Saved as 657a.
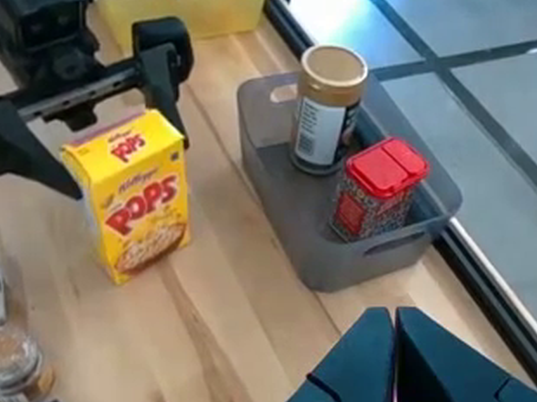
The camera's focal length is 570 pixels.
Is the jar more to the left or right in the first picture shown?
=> left
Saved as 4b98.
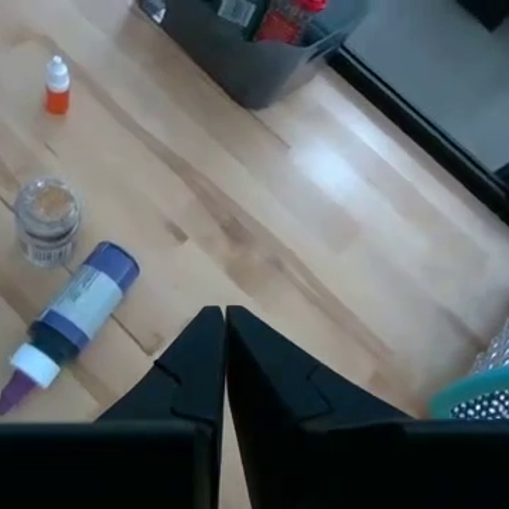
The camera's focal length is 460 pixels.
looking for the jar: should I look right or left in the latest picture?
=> left
